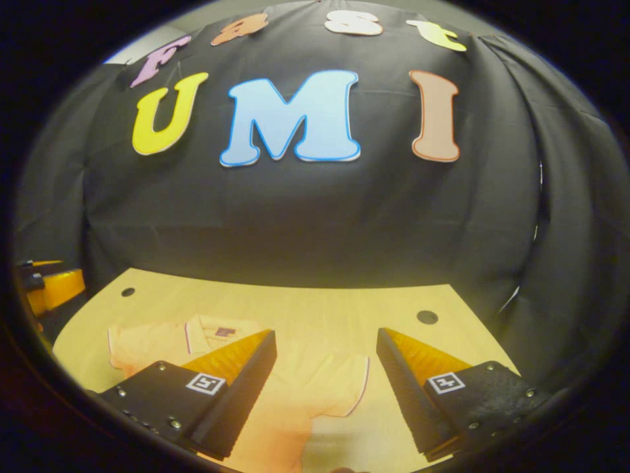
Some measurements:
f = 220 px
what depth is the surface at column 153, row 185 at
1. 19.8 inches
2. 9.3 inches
1

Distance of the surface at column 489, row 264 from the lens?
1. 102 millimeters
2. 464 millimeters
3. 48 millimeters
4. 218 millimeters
2

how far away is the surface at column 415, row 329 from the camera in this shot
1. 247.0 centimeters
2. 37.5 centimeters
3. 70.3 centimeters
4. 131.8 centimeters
2

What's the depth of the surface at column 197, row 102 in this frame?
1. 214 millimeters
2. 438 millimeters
2

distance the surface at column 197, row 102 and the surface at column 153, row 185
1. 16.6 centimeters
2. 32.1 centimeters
2

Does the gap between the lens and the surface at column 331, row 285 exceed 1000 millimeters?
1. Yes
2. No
2

